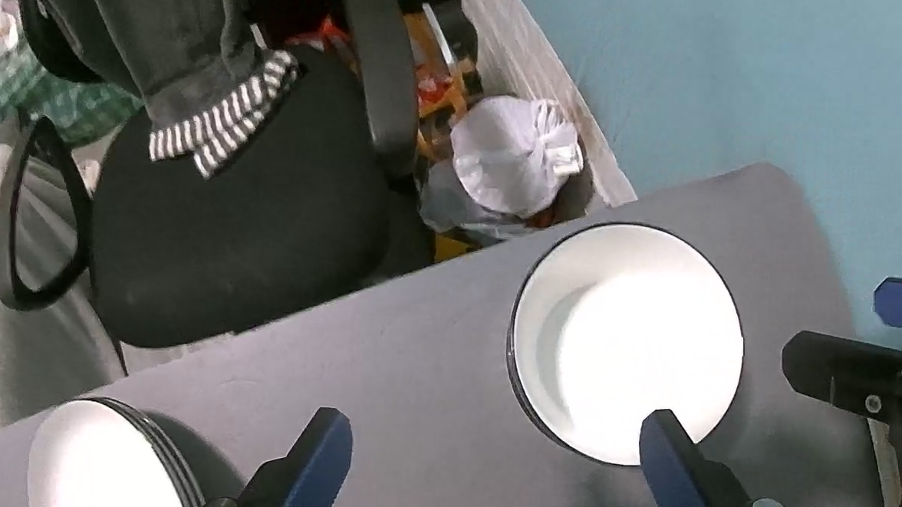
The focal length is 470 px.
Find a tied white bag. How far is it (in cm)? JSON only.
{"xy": [515, 151], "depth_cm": 66.9}
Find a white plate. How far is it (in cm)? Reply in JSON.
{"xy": [608, 289], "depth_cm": 24.1}
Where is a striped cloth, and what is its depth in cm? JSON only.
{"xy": [216, 133], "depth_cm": 52.3}
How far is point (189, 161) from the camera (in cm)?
52.5
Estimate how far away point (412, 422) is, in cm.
27.1
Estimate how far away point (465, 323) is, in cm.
28.7
